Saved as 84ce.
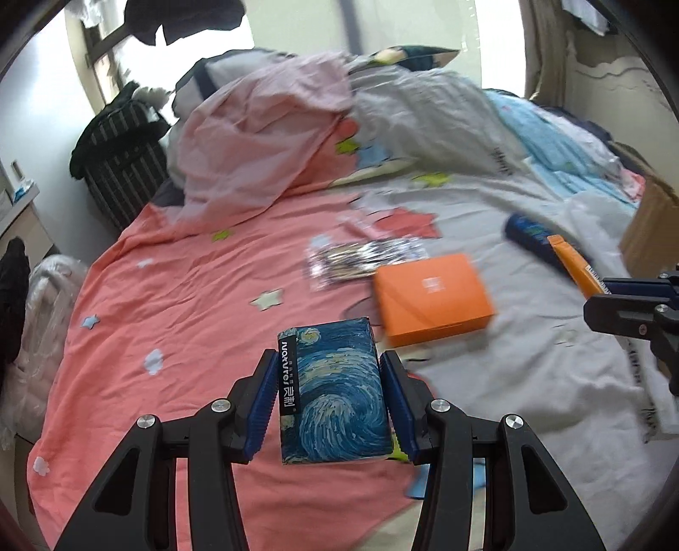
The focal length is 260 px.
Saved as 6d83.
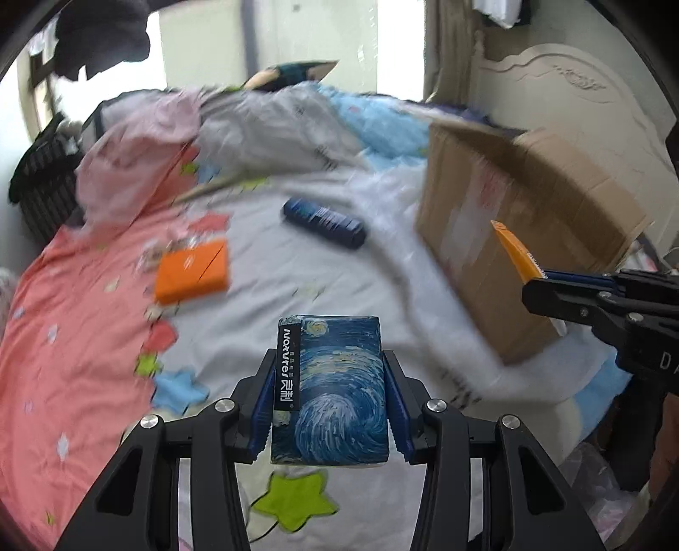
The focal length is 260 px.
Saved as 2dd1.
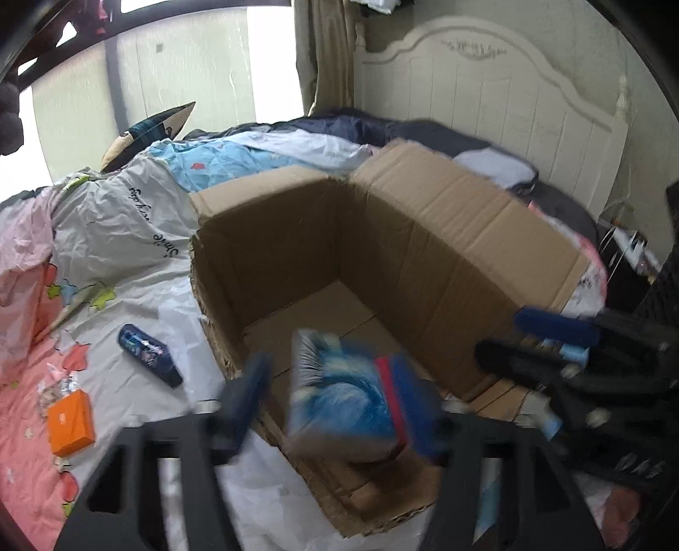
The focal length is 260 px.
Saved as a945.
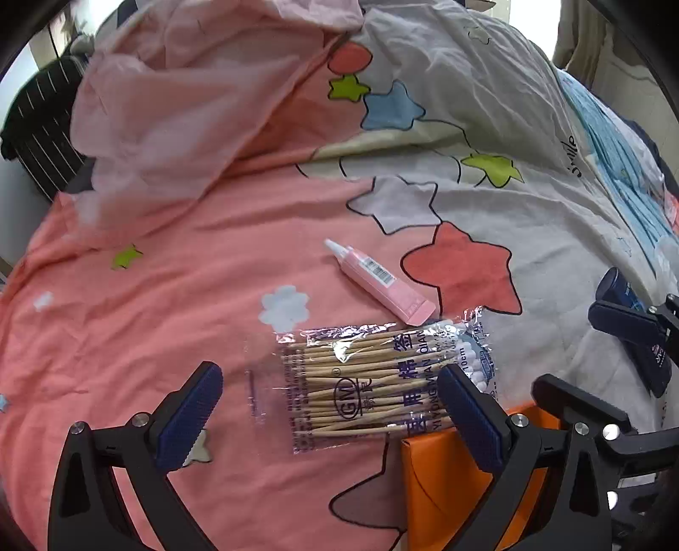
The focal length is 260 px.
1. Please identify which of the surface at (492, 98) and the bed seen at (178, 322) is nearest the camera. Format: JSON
{"answer": "bed seen at (178, 322)"}
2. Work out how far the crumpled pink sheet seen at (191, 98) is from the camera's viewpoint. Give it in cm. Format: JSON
{"answer_cm": 14.6}
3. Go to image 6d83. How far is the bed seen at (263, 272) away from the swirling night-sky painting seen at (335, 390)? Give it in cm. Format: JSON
{"answer_cm": 24.1}
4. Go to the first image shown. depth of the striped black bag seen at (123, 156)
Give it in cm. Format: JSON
{"answer_cm": 50.9}
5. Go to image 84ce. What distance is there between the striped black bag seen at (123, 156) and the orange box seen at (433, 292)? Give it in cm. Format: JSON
{"answer_cm": 85.0}
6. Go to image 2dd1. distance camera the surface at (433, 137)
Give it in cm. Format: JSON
{"answer_cm": 80.6}
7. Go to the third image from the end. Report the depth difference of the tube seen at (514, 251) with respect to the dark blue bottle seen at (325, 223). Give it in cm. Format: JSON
{"answer_cm": -22.6}
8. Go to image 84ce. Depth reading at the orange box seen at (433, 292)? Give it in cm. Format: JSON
{"answer_cm": 21.5}
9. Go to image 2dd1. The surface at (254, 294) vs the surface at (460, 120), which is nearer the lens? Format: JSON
{"answer": "surface at (254, 294)"}
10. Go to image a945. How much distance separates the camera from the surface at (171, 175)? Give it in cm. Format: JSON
{"answer_cm": 17.3}
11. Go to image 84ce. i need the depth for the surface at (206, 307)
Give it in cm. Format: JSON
{"answer_cm": 27.7}
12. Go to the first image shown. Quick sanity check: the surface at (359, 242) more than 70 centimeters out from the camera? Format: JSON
{"answer": false}
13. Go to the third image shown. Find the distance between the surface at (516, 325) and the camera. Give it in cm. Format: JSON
{"answer_cm": 13.2}
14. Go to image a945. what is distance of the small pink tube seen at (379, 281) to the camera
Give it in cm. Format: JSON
{"answer_cm": 14.1}
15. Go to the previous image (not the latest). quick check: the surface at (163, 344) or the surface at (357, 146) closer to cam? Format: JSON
{"answer": "surface at (163, 344)"}
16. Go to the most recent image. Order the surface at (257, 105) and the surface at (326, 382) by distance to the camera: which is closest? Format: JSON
{"answer": "surface at (326, 382)"}
